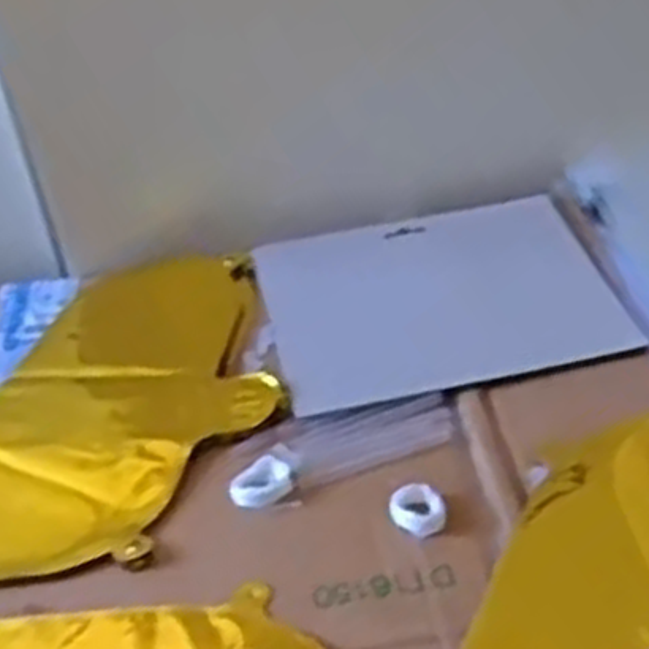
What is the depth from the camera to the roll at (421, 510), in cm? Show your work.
Edge pixels: (388, 510), (446, 510)
Actual span parallel to the image plane ≈ 2.7 cm
Span in pixels = 446 − 388 = 58 px
Focal length ≈ 1170 px
Distance from the camera = focal length × actual span / span in pixels = 1170 × 2.7 / 58 = 54.5 cm
